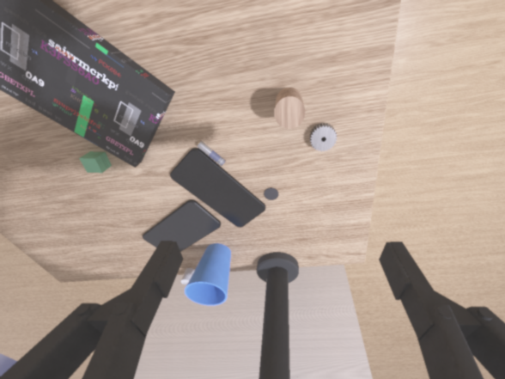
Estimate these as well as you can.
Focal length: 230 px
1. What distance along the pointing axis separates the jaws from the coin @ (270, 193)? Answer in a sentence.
The forward distance from the fingertips along the tool axis to the coin @ (270, 193) is 8.8 inches.
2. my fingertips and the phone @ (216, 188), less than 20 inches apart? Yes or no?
Yes.
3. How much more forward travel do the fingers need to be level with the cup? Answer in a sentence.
Along the tool axis, the cup sits beyond the tool tip by 5.8 inches.
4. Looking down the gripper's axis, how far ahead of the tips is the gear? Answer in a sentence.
The gripper's remaining advance to be level with the gear is 8.4 inches.
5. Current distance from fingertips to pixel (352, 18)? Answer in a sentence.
The gap between the jaw tips and pixel (352, 18) is about 10.3 inches.
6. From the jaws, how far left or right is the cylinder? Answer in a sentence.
The lateral offset of the cylinder from the gripper fingertips is 0.4 inches to the right.
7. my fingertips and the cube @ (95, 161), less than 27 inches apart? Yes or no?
Yes.
